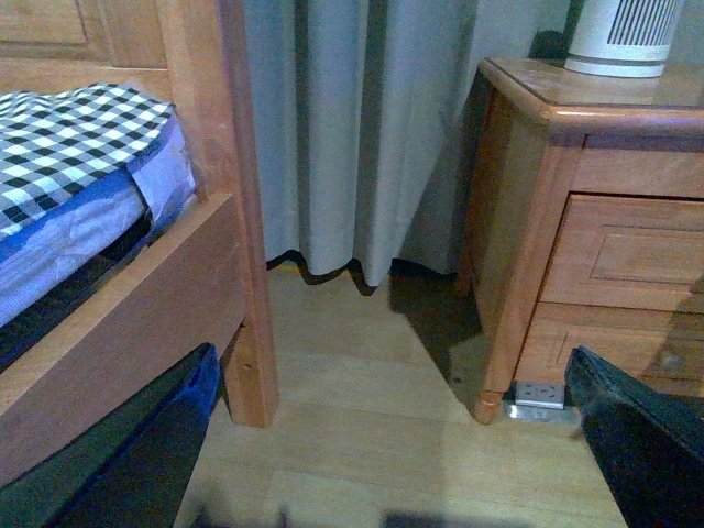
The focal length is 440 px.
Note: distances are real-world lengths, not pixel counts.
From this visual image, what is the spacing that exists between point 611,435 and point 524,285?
48.1 centimetres

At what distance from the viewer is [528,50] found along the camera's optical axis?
0.738 m

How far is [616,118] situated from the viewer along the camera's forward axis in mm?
424

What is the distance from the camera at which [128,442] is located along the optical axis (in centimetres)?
6.9

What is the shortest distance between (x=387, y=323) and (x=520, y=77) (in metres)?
0.513

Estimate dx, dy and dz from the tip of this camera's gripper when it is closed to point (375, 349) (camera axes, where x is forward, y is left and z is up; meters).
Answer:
(0.743, -0.037, -0.130)

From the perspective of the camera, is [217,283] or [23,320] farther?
[217,283]

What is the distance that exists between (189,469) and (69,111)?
38.2 centimetres

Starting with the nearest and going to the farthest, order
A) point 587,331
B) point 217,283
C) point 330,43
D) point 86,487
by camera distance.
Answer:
point 86,487 → point 217,283 → point 587,331 → point 330,43

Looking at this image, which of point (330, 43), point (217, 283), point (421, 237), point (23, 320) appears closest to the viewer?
point (23, 320)

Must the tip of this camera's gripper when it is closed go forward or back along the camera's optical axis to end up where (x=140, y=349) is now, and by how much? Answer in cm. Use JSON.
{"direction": "forward", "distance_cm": 22.0}

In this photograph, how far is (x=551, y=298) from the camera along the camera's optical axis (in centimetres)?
54.7

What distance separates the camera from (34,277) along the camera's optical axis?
0.269 m

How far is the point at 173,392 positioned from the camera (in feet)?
0.267

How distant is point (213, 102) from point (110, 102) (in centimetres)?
8.9

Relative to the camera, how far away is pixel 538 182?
47.3cm

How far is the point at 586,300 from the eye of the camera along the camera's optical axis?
0.543 meters

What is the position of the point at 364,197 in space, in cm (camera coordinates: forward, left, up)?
(91.8, -2.7, 15.2)

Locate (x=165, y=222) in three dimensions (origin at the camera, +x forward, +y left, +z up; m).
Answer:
(0.397, 0.169, 0.043)

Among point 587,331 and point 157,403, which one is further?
point 587,331

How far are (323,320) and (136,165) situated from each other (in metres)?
0.601

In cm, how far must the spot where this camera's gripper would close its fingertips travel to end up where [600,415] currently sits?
4.4

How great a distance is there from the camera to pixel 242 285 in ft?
1.728

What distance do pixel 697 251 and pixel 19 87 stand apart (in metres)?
0.749

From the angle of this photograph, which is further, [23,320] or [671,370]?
[671,370]

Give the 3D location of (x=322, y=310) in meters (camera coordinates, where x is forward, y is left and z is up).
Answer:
(0.941, 0.061, -0.086)

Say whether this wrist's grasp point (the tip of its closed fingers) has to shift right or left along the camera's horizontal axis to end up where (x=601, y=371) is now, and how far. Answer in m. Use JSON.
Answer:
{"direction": "right", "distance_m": 0.042}
